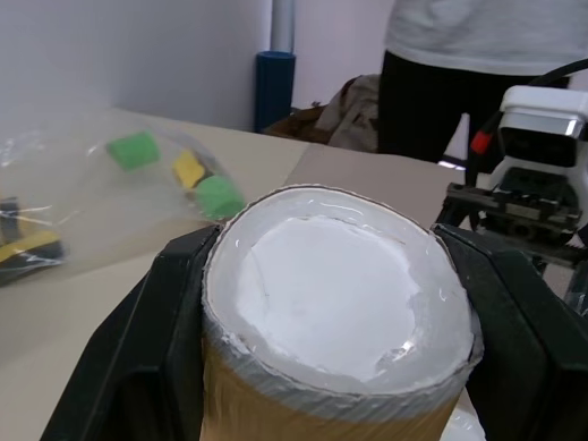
camera-to-spot at pixel (252, 294) distance = 7.5 centimetres
the spot at pixel (544, 212) or the spot at pixel (529, 32) in front = the spot at pixel (544, 212)
range to the spot at pixel (273, 286) = 7.7 centimetres
camera range to the spot at pixel (271, 389) = 6.4 centimetres
camera depth of the spot at pixel (250, 280) = 7.7 centimetres
estimated depth of the spot at pixel (429, 287) = 8.0 centimetres
